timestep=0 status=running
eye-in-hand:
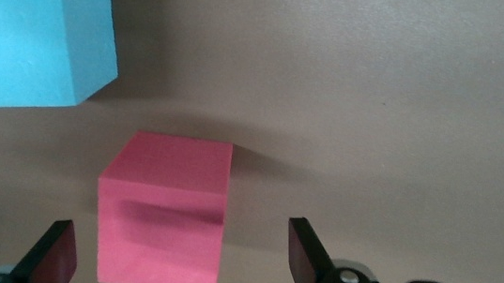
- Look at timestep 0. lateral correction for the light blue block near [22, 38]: Left
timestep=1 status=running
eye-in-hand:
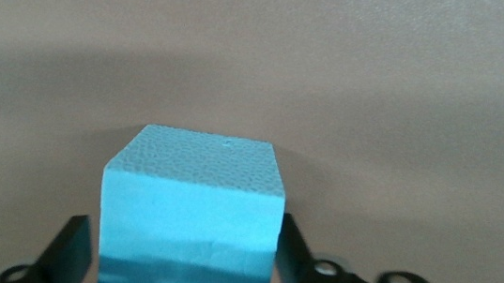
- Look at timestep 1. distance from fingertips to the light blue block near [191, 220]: 2 inches
